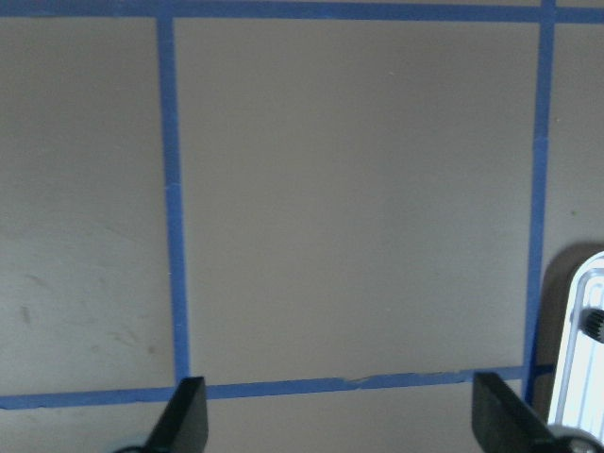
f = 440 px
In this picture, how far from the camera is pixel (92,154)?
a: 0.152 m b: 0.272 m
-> b: 0.272 m
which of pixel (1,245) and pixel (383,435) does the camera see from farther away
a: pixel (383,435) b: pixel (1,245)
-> a: pixel (383,435)
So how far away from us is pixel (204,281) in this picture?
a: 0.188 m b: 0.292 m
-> b: 0.292 m
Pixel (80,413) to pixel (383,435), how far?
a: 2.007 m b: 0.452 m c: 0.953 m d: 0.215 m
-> d: 0.215 m
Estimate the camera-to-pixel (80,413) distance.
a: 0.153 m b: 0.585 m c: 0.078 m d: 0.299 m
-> d: 0.299 m
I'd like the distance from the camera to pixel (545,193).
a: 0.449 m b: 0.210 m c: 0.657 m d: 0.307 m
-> d: 0.307 m
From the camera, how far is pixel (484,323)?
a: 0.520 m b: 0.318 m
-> b: 0.318 m
